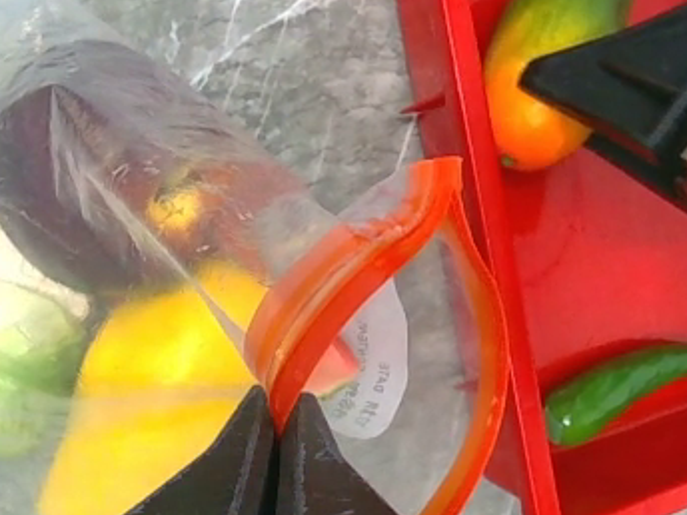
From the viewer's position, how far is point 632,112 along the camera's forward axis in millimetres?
324

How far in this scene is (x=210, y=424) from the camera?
247 millimetres

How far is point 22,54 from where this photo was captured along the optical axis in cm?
33.5

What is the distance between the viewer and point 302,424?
0.389 ft

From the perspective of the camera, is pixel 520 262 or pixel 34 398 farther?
pixel 520 262

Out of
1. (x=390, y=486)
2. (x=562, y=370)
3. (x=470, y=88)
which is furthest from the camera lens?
(x=562, y=370)

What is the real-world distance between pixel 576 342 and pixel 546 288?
3.6cm

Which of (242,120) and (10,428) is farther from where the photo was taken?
(242,120)

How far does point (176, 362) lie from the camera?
0.253 m

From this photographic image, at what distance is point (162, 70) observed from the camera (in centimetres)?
36.5

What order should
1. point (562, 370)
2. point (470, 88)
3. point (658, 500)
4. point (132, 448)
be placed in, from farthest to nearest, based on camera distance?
point (562, 370) > point (658, 500) > point (470, 88) > point (132, 448)

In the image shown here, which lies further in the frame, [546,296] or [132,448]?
[546,296]

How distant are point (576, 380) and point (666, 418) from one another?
0.072m

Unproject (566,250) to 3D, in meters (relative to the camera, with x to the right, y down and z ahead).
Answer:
(0.124, -0.003, 0.440)

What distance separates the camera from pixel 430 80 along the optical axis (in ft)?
1.249

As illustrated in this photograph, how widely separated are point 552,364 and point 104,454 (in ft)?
0.872

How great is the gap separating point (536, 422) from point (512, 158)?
13.1cm

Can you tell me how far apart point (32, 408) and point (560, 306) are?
290 millimetres

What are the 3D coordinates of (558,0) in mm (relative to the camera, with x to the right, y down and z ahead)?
(102, -121, 383)

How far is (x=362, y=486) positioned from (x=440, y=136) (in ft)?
0.998

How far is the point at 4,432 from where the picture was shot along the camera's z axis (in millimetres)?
256

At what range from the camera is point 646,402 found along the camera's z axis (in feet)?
1.476

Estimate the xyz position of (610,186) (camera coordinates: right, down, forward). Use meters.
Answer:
(0.151, -0.040, 0.451)
